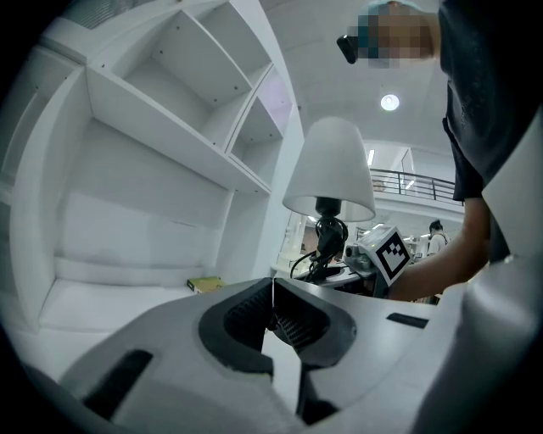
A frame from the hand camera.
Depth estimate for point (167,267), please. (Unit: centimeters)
42
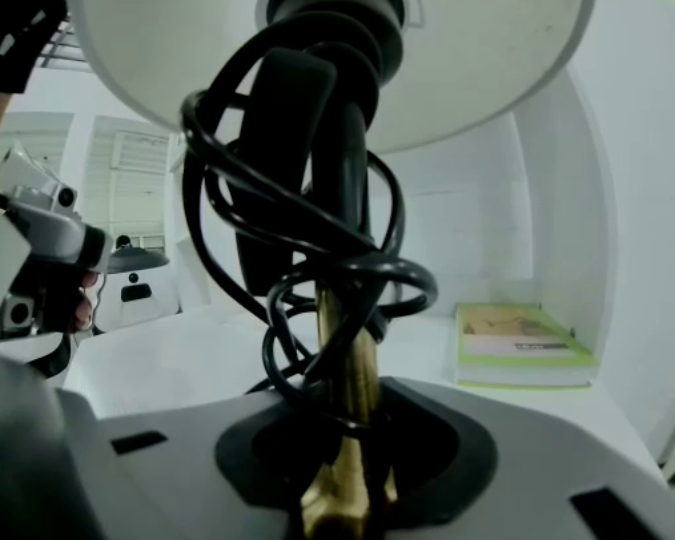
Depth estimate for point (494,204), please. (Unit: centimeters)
33
